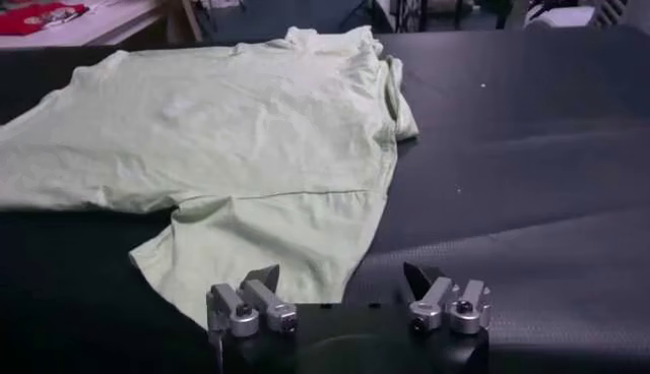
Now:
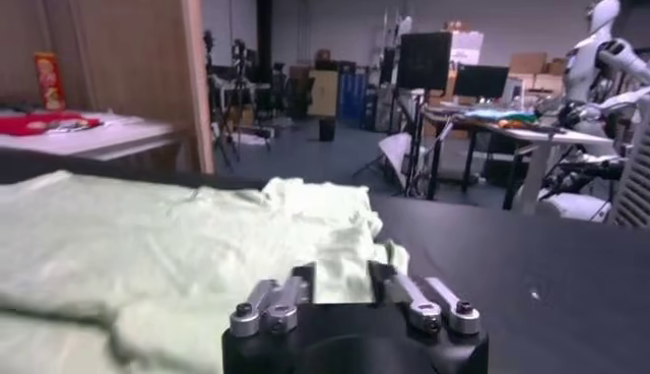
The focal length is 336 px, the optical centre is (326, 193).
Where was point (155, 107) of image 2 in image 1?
out of view
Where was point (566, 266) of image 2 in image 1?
[513, 64]
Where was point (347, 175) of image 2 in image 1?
[334, 24]
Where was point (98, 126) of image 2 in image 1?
[85, 12]
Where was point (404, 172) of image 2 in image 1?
[393, 12]
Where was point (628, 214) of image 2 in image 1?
[605, 17]
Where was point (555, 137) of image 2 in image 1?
out of view
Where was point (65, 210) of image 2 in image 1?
[134, 87]
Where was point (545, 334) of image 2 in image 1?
[487, 104]
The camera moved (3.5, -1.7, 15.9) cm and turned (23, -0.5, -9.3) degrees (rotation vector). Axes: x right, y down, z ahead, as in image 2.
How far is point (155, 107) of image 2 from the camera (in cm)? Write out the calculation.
Match in image 1: out of view, so can't triangulate
Depth by eye ≈ 145.5 cm
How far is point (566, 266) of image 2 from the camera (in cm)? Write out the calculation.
Match in image 1: (513, 64)
Lens distortion: small
Without the rotation = (513, 64) rotated by (-23, 0.5, 9.3) degrees = (514, 234)
Shift in x = 514 - 566 = -52 px
Pixels from centre = 514 - 326 = 188 px
Depth = (focal length · move right - pixels from centre · move ahead) / shift = (336 · 3.5 - 188 · 15.9) / (-52) = (1176 - 2989.2) / (-52) = -1813.2 / (-52) = 34.9 cm
